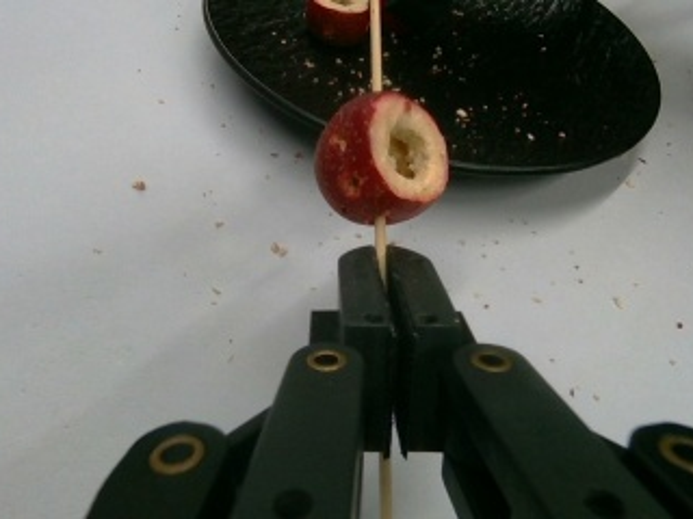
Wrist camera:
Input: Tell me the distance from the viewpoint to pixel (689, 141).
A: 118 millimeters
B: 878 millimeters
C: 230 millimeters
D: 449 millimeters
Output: C
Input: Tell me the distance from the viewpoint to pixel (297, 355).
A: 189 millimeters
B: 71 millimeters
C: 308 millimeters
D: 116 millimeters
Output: B
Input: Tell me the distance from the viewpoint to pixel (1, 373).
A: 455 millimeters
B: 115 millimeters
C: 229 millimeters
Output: B
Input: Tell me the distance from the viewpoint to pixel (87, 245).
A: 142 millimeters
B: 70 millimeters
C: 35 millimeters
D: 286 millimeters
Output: A
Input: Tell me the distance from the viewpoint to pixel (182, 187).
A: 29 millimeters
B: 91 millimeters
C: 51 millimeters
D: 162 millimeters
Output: D
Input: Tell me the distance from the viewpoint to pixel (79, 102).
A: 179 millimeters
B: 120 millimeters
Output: A
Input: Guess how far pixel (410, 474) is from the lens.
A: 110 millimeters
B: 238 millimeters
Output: A
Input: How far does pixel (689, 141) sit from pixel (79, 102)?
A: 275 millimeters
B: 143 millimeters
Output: A
